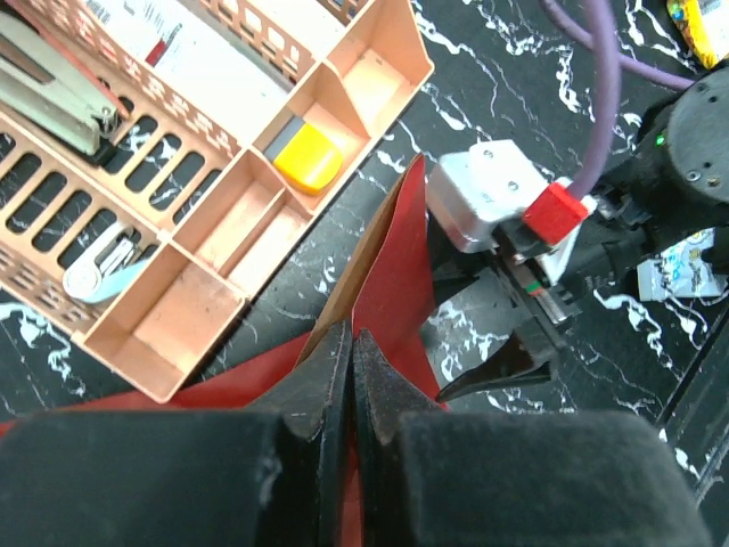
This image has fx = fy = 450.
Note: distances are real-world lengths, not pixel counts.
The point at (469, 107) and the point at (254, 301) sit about twenty-seven centimetres from each other.
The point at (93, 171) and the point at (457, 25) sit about thirty-five centimetres from each other.
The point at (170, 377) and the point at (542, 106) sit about forty-one centimetres from each other.
